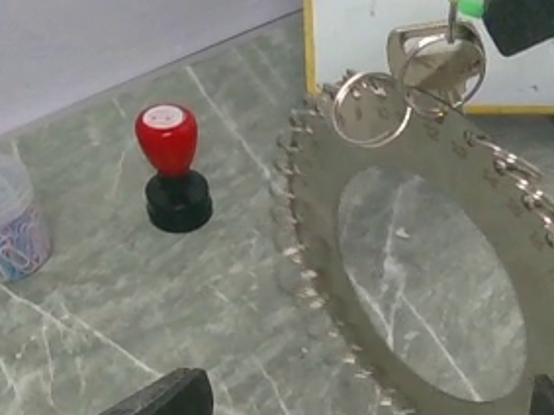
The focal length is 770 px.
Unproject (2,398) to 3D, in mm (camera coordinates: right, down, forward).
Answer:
(-142, 101, 416)

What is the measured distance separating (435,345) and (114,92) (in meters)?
0.341

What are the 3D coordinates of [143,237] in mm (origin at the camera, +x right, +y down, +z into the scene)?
(-82, 21, 505)

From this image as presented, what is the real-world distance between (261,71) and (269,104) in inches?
1.91

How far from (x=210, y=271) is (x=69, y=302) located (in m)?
0.083

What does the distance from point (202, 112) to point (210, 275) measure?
173mm

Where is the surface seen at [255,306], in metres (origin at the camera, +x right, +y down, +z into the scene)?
(-0.012, 0.059, 0.458)

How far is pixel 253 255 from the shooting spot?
490 mm

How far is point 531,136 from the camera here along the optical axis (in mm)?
578

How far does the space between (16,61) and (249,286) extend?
26.0 centimetres

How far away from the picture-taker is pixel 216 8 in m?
0.691

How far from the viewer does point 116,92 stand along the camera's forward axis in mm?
635

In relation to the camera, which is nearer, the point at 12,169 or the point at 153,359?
the point at 153,359

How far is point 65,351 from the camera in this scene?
439 mm

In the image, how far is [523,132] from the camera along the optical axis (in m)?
0.582

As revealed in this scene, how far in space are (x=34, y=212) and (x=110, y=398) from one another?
0.128 meters

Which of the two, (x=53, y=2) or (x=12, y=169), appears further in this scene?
(x=53, y=2)

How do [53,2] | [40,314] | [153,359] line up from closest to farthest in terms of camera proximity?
[153,359]
[40,314]
[53,2]

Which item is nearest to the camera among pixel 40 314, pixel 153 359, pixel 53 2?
pixel 153 359

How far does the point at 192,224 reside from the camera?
0.507 metres

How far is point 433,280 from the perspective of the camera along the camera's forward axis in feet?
1.523

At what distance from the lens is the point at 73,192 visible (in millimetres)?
541
